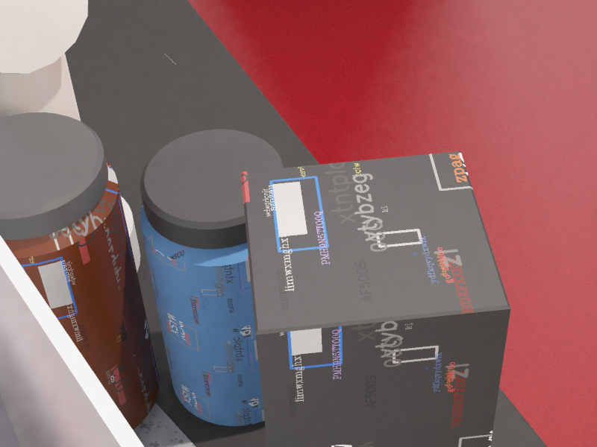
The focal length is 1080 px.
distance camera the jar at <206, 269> 428 mm
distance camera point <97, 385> 254 mm
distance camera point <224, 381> 480 mm
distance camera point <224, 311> 446 mm
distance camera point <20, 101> 481 mm
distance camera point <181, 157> 444 mm
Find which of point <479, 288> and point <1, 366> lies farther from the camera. Point <1, 366>
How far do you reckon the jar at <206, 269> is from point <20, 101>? 126 mm
